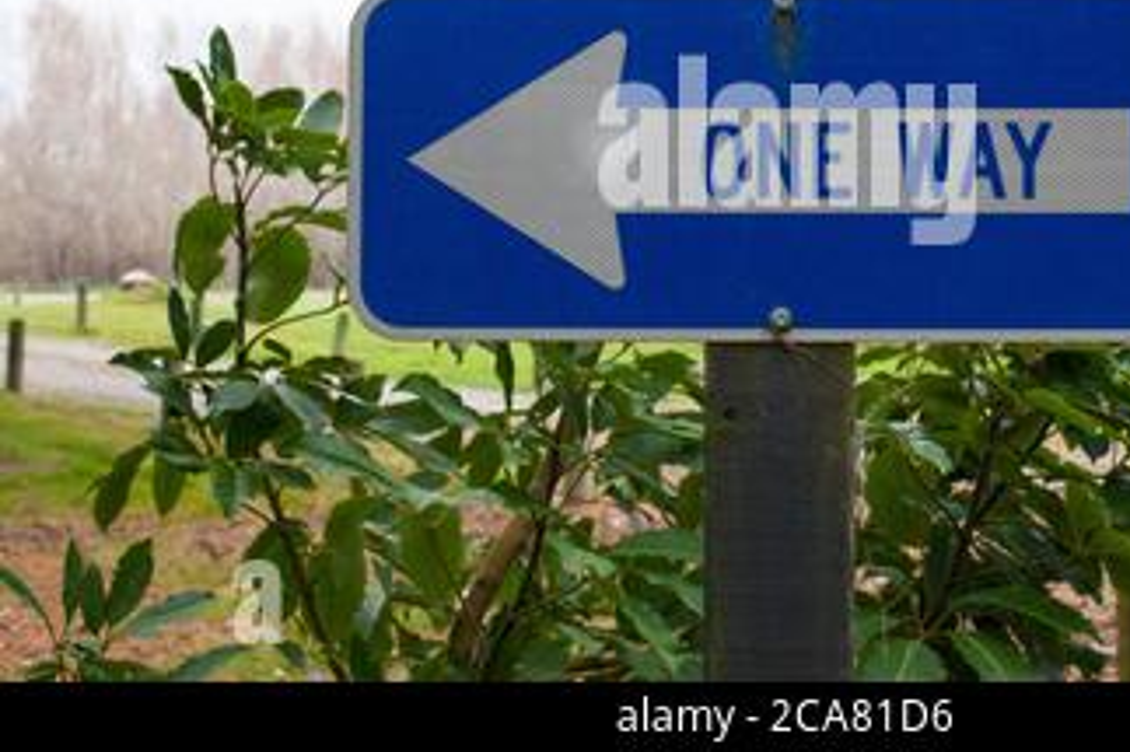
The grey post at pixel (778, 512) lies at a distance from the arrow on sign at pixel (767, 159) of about twenty-six centimetres.
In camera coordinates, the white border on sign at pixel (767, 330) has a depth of one hundred ninety centimetres.
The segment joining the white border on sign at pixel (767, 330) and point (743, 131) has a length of fifteen centimetres.
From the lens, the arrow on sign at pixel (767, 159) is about one hundred ninety-one centimetres away.
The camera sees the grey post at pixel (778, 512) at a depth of one hundred eighty-nine centimetres.
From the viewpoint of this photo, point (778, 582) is one hundred eighty-nine centimetres away.
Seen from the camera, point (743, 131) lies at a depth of one hundred ninety centimetres.
